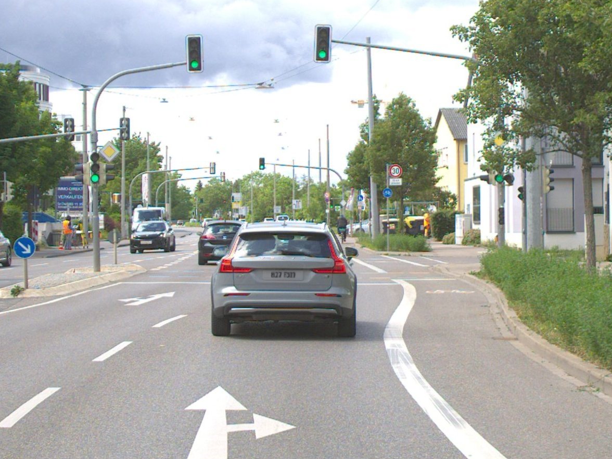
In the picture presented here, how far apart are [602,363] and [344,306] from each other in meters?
4.67

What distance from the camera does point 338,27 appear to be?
47.1m

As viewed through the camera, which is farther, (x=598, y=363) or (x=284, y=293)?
(x=284, y=293)

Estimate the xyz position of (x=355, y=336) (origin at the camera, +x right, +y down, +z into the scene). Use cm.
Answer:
(62, 132, 2216)

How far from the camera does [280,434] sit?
1266cm

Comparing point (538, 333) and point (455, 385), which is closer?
point (455, 385)

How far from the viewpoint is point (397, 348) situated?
20.9m

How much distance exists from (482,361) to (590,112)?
10.9 meters

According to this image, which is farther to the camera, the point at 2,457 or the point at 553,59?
the point at 553,59

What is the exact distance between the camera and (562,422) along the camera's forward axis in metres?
13.6

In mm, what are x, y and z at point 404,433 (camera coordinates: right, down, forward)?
(707, 1456, 12842)

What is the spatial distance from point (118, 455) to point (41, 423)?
1727 mm

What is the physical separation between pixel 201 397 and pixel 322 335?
8279 mm

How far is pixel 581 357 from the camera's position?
18.5m

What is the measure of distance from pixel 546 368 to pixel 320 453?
284 inches

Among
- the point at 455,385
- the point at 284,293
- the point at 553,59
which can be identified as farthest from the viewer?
the point at 553,59

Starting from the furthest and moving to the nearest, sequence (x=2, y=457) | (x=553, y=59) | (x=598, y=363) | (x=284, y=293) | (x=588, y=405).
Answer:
(x=553, y=59)
(x=284, y=293)
(x=598, y=363)
(x=588, y=405)
(x=2, y=457)

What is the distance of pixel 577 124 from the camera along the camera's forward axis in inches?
1153

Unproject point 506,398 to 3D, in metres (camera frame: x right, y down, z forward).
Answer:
(1.73, 1.45, 15.41)

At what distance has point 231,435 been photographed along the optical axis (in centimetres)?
1253

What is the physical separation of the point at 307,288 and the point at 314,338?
1.33 metres

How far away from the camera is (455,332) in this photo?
24.5 meters

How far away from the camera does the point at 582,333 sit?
63.4 ft
